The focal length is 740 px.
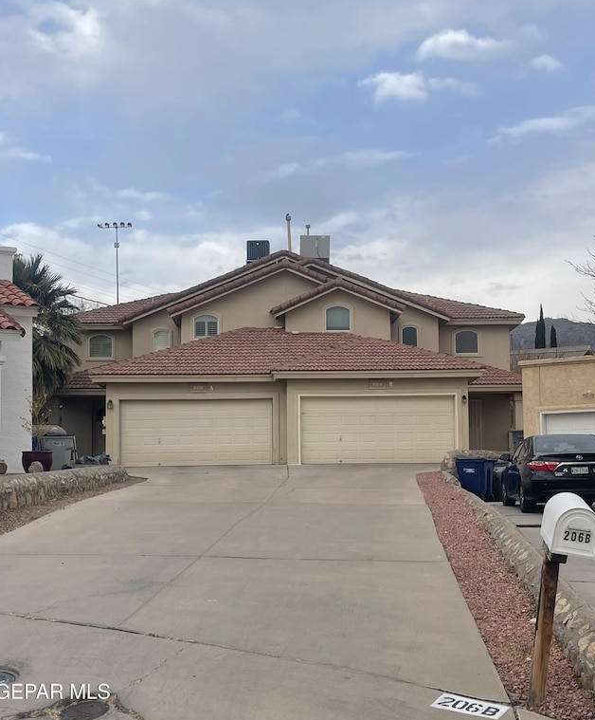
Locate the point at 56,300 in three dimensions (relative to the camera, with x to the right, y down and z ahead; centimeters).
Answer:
(-860, -213, 2627)

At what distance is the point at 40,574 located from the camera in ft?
25.2

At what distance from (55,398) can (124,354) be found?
12.4 ft

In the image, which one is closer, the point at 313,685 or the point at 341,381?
the point at 313,685

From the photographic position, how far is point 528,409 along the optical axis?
902 inches

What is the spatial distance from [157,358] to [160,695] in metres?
19.1

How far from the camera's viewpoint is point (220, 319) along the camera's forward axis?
27.7m

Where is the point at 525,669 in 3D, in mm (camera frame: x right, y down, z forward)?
(1583, 2146, 5136)

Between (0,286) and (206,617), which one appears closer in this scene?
(206,617)

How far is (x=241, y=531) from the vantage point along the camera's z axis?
10.2 meters

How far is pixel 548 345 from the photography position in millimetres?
59330

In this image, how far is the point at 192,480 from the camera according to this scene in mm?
17206

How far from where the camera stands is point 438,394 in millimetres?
22593

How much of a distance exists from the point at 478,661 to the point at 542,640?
37.9 inches

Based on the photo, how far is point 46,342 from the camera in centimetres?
2562

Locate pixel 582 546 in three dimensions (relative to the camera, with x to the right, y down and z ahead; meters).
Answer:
(1.61, 1.05, 4.17)

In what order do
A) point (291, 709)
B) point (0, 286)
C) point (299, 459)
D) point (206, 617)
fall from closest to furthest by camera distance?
point (291, 709)
point (206, 617)
point (0, 286)
point (299, 459)

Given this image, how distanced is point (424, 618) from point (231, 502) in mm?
7355

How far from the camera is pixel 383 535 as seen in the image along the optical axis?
998 cm

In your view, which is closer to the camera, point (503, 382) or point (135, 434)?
point (135, 434)

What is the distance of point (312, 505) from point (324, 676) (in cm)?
795

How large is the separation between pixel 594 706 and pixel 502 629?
5.10 feet

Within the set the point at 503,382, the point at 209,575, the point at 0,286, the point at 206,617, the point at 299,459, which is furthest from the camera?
the point at 503,382
